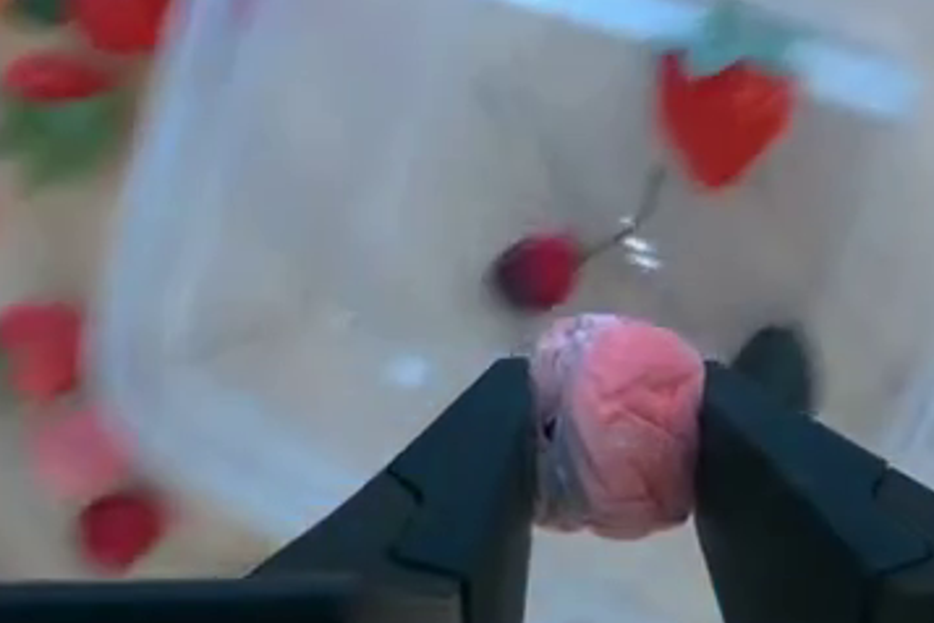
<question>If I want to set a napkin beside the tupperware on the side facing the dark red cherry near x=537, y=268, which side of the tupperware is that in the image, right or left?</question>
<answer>Right.</answer>
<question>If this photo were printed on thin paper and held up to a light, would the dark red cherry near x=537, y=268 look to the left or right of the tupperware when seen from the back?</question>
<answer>Left.</answer>
